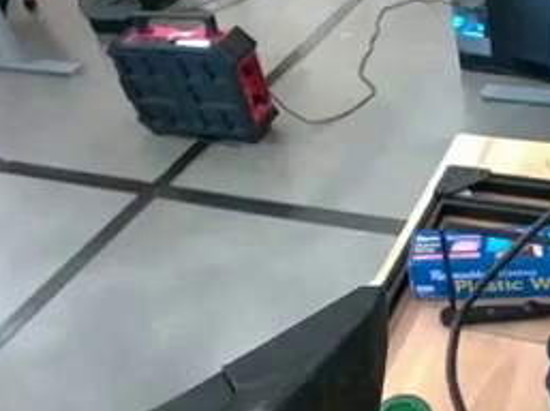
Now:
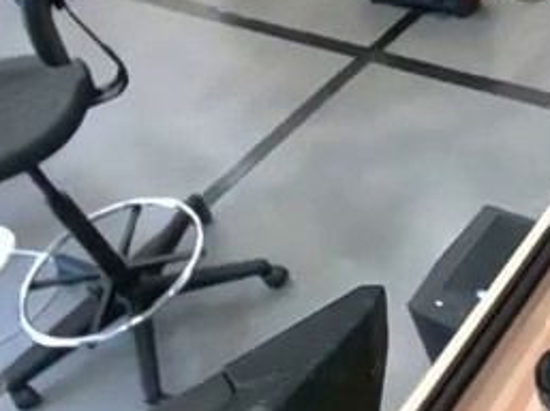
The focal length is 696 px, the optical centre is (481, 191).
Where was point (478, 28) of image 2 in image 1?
[270, 153]
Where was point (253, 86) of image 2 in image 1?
[18, 237]
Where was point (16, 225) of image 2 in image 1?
out of view
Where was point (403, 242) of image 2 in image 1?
hidden
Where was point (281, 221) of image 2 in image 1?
[56, 388]
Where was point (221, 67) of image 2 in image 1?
out of view
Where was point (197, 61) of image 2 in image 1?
out of view
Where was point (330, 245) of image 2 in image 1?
[118, 406]
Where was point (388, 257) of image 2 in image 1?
out of view
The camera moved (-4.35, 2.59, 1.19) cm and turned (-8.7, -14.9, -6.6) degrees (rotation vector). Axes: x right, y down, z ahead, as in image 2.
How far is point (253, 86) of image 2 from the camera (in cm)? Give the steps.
Same point in image 1: (18, 237)
Lens distortion: too large to triangulate
Depth by eye ≈ 253.0 cm
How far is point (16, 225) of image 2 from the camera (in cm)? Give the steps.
Same point in image 1: out of view, so can't triangulate
Depth by eye ≈ 220.4 cm
